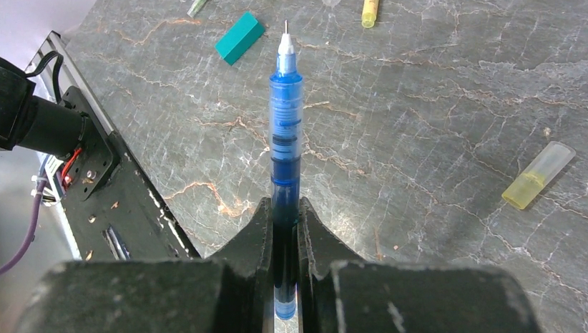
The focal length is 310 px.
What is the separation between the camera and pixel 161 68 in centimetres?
37.1

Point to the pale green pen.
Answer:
[197, 5]

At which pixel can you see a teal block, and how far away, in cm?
[239,38], 29.9 cm

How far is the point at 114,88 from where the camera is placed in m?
0.41

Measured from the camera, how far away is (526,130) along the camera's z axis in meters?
0.18

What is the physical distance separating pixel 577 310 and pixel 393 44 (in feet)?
0.64

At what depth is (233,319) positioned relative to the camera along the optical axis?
3.7cm

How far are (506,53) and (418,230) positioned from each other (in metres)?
0.13

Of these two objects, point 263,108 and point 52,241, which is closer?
point 263,108

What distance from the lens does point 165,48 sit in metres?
0.38

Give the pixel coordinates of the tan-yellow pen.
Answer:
(370,8)

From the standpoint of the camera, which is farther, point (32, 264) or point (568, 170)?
point (32, 264)

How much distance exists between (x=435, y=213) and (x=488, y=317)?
6.84 inches

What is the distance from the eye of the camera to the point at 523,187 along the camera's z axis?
0.17 m

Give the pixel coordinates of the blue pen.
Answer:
[285, 117]

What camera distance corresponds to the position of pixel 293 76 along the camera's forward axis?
0.08 meters

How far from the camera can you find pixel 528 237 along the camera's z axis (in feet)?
0.55

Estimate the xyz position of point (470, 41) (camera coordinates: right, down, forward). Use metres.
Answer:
(0.119, -0.084, 0.209)

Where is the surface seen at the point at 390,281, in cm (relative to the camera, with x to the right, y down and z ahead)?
(1.0, 1.2, 3.3)

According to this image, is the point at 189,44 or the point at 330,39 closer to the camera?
the point at 330,39

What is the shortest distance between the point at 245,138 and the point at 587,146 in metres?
0.23
